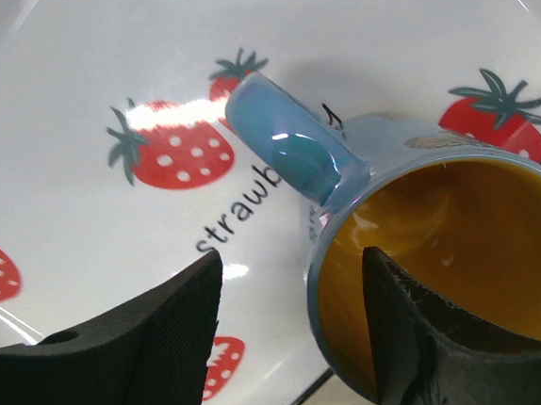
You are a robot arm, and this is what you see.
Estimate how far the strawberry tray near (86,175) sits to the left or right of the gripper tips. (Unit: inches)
Left 4.4 inches
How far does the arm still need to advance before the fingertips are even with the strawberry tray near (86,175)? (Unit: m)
0.064 meters
